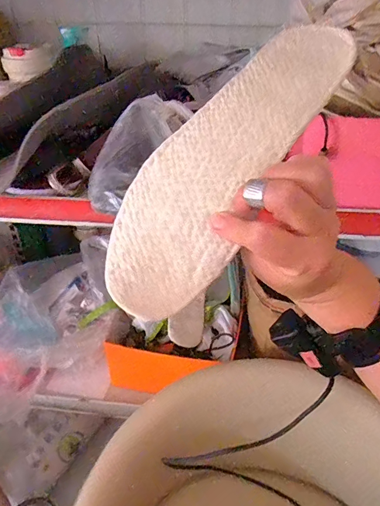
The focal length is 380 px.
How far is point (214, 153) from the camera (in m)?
0.252
